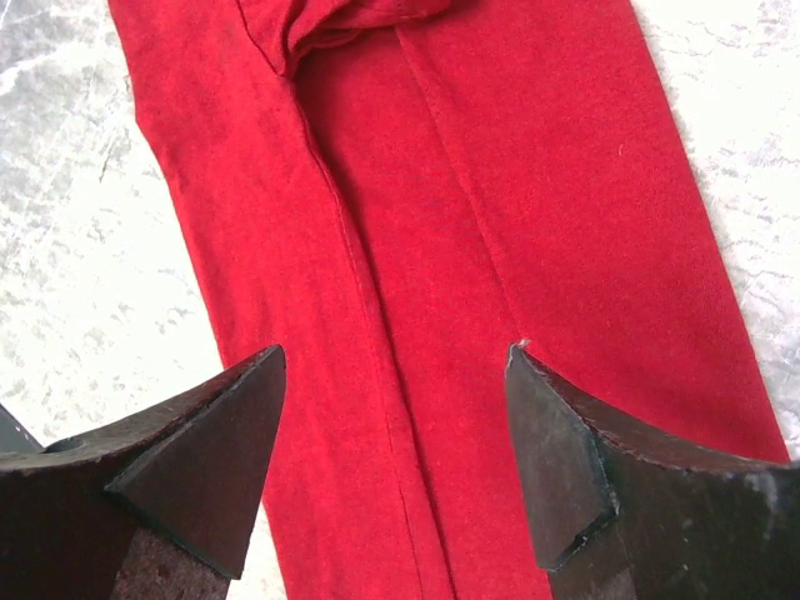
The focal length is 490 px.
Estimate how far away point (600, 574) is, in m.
0.075
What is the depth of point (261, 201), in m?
0.278
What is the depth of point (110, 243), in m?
0.339
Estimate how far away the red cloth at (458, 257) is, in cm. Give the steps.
True span ≈ 26.8 cm
Opposite edges: (215, 334), (694, 183)
Span in pixels = sqrt((694 - 215)^2 + (334 - 183)^2) = 502 px
Depth = focal length * true span / span in pixels = 490 * 26.8 / 502 = 26.2 cm
